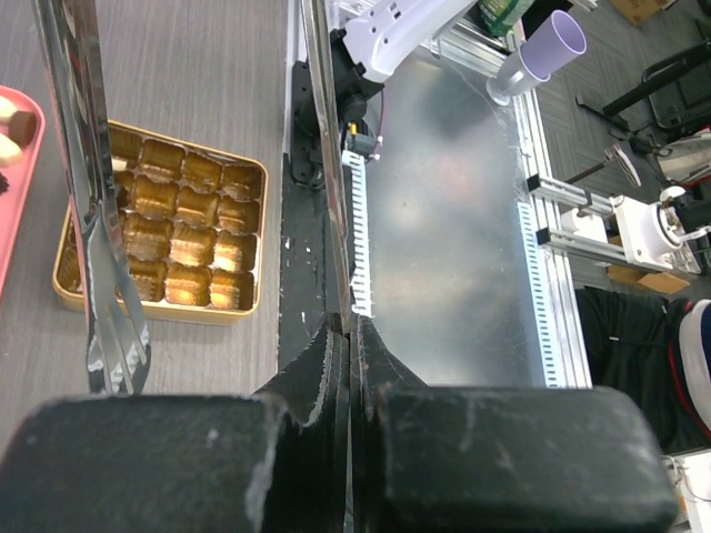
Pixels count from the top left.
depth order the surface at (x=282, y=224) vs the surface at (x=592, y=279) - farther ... the surface at (x=592, y=279)
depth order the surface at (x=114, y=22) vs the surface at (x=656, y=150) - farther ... the surface at (x=656, y=150)
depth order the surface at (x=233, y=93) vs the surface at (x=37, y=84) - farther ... the surface at (x=233, y=93)
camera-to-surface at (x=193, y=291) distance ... 0.46 metres
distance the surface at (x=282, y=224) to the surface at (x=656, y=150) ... 3.84 metres
